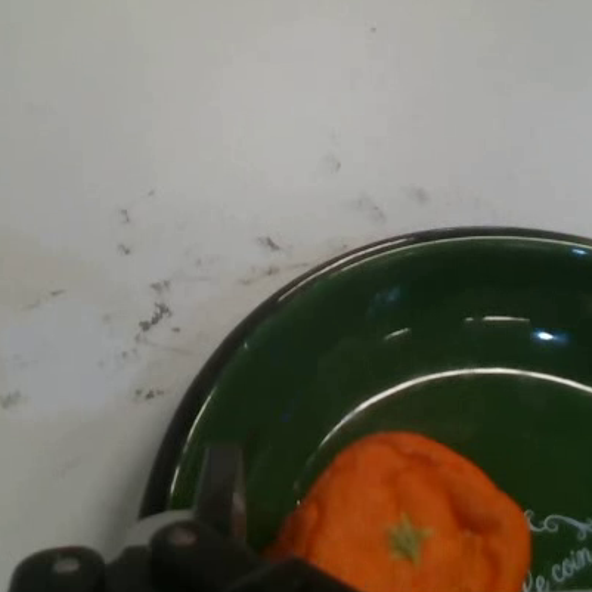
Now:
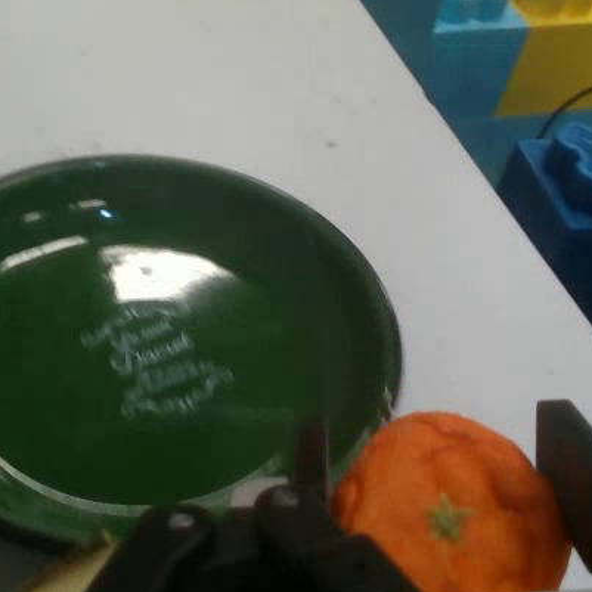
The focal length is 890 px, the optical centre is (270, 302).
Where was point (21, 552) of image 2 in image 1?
out of view
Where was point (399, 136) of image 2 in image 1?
out of view
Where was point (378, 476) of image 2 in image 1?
moved
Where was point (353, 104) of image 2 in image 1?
out of view
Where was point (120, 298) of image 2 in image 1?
hidden
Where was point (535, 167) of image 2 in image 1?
out of view
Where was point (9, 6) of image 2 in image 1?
out of view
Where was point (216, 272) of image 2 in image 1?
out of view
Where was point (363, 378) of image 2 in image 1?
out of view
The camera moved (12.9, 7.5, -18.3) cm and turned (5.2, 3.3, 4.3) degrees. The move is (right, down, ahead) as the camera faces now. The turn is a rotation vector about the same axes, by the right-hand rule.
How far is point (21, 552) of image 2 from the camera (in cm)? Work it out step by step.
In image 1: out of view, so can't triangulate
Estimated depth ≈ 34.1 cm
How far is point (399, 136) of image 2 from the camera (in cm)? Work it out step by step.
In image 1: out of view, so can't triangulate
Estimated depth ≈ 56.6 cm
